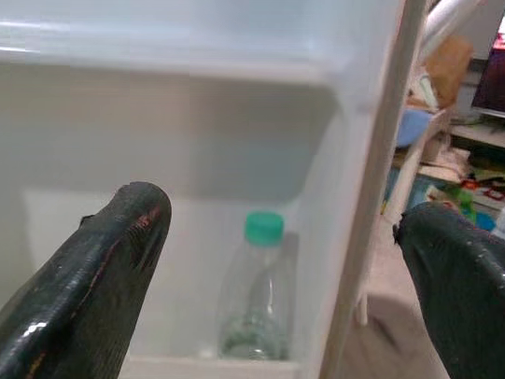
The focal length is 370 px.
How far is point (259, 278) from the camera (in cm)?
30.6
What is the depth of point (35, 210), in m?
0.306
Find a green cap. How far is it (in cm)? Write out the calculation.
Location: (264, 227)
Edges: (245, 228), (283, 228)
Size in the image = 283 - 245 = 38 px
True size ~ 2.9 cm
Depth = focal length * true size / size in the image = 370 * 2.9 / 38 = 28.2 cm
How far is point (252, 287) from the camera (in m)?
0.310
